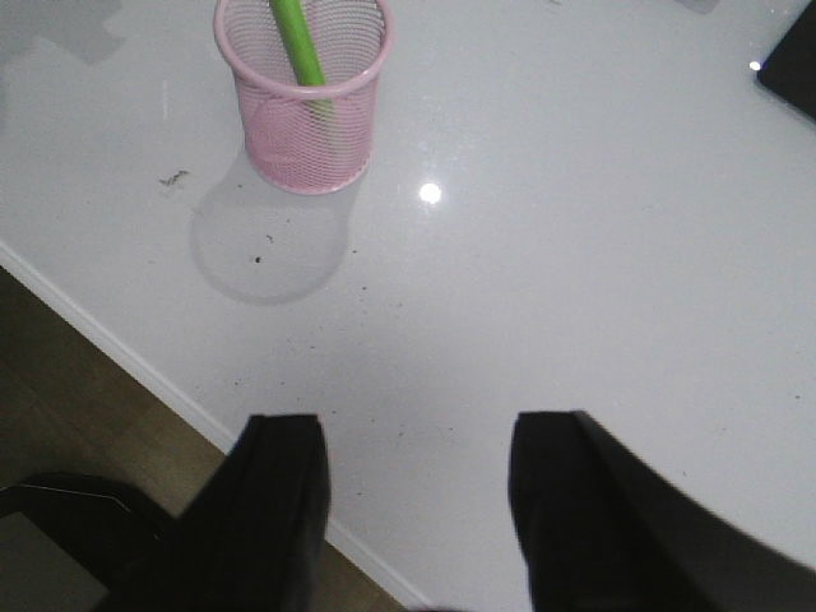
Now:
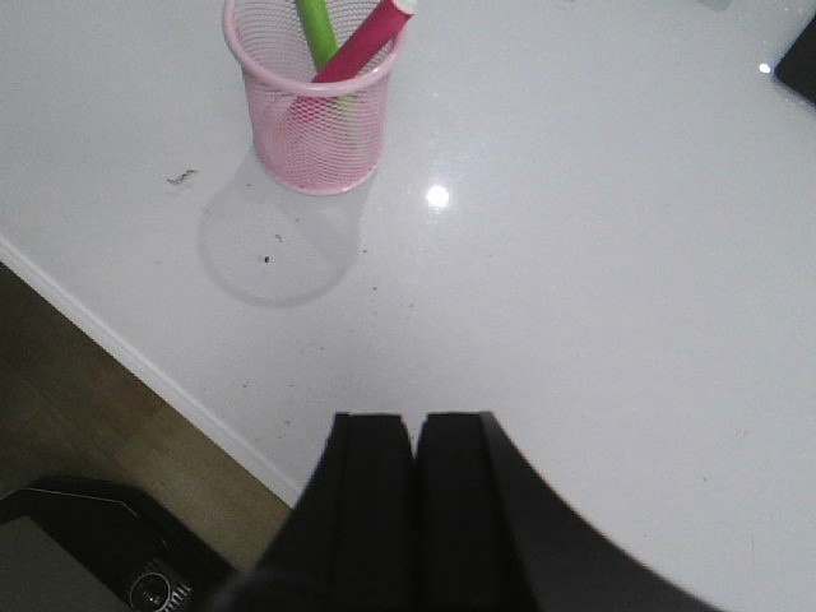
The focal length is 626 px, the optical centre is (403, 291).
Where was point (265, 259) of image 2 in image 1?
[256, 259]
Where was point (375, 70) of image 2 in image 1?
[365, 73]
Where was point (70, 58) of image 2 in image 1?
[62, 58]
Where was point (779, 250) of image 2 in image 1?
[760, 250]
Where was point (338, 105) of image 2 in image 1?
[326, 107]
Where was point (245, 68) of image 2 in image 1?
[235, 70]
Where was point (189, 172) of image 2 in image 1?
[181, 173]
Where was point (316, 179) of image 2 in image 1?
[307, 179]
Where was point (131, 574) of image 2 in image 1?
[124, 569]
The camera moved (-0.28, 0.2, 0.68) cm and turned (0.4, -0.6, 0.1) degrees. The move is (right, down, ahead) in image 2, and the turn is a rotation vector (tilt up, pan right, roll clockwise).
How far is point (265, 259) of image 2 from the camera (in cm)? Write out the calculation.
Same point in image 1: (256, 259)
Lens distortion: small
Corrected for the turn = (256, 259) rotated by (-0.4, 0.6, -0.1) degrees = (263, 264)
Disparity in y = 264 − 259 = 5 px, too small to triangulate
Estimated depth ≈ 37.1 cm
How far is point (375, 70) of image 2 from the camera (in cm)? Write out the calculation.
Same point in image 1: (365, 73)
Lens distortion: small
Corrected for the turn = (365, 73) rotated by (-0.4, 0.6, -0.1) degrees = (371, 78)
Disparity in y = 78 − 70 = 8 px, too small to triangulate
Estimated depth ≈ 30.8 cm
